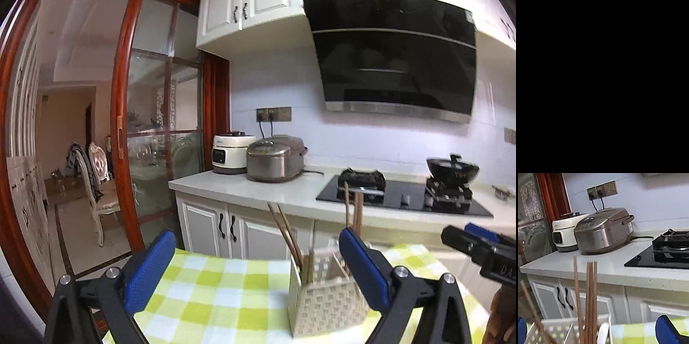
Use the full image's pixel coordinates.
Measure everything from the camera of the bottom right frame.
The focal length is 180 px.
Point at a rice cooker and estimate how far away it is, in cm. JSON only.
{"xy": [602, 231], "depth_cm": 88.6}
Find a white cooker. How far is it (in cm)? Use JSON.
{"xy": [566, 234], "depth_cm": 112.2}
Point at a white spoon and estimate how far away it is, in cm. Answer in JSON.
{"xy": [603, 340], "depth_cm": 28.0}
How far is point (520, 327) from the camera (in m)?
0.107
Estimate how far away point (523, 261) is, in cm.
133.4
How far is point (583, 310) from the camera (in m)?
0.868
